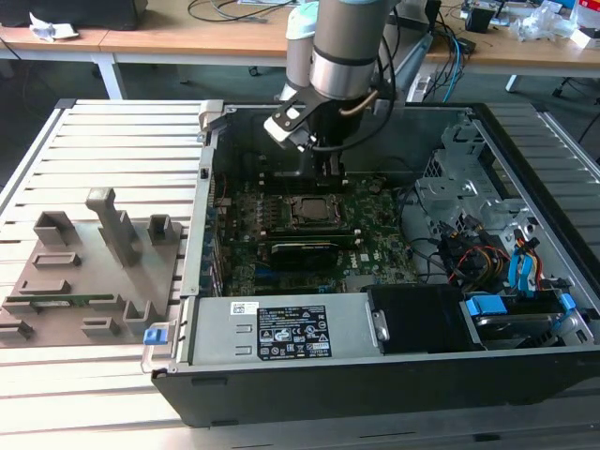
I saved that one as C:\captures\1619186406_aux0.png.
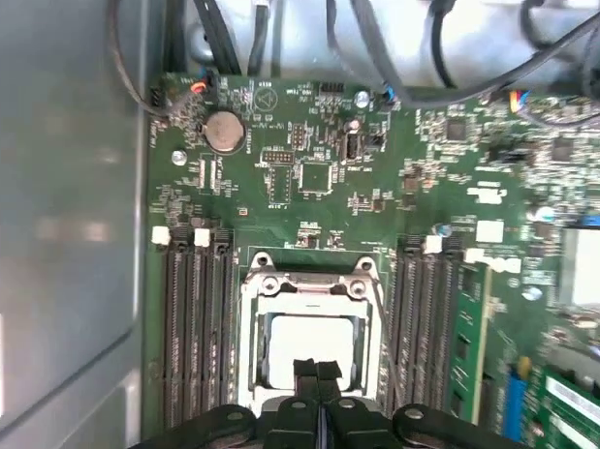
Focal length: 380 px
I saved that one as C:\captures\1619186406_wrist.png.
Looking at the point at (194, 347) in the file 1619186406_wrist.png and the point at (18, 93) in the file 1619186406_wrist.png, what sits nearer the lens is the point at (18, 93) in the file 1619186406_wrist.png.
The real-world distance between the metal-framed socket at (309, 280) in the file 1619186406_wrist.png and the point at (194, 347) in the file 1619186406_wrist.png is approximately 7 cm.
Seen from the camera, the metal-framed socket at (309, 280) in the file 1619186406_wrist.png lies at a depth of 20 cm.
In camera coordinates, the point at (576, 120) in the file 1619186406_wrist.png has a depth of 21 cm.
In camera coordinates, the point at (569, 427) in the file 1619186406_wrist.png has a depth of 17 cm.
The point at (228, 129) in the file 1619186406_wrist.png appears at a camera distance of 20 cm.
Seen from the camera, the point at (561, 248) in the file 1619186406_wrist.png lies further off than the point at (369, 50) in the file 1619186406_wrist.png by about 6 cm.
